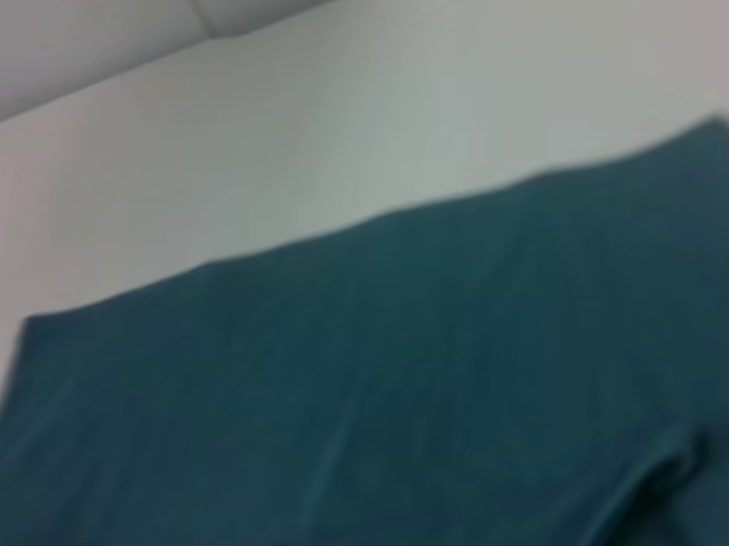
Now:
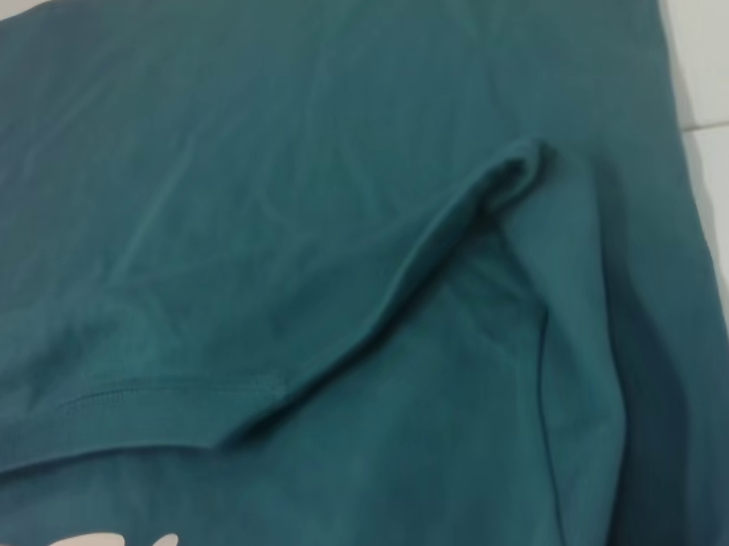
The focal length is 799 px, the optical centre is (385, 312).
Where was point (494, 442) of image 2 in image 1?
out of view
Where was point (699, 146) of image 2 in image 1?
out of view
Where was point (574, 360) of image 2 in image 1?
out of view
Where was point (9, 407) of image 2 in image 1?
out of view
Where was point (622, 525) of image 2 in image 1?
out of view
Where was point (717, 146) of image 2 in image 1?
out of view
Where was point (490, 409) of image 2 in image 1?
out of view
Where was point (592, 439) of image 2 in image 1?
out of view
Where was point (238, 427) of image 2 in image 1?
out of view
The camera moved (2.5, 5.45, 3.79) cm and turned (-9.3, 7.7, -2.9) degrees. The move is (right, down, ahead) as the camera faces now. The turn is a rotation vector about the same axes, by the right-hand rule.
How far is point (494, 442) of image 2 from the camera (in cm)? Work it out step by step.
Same point in image 1: out of view, so can't triangulate
Depth by eye ≈ 25.6 cm
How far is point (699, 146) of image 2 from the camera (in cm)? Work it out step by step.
Same point in image 1: out of view, so can't triangulate
Depth by eye ≈ 30.0 cm
